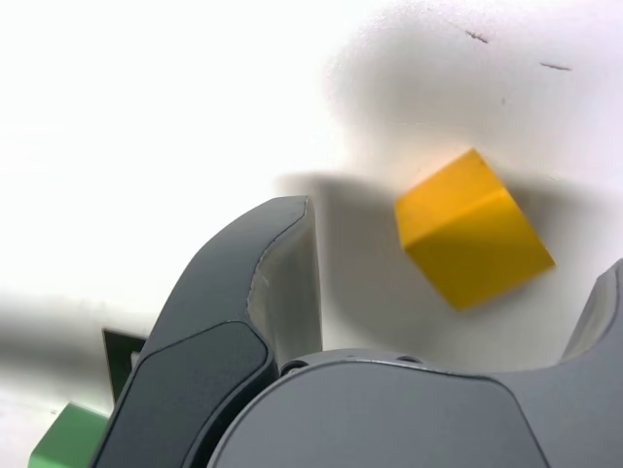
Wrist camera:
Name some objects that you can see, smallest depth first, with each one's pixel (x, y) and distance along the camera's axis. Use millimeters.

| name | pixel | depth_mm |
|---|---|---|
| yellow cube | [461, 226] | 137 |
| black plastic part | [120, 347] | 251 |
| green block | [74, 438] | 274 |

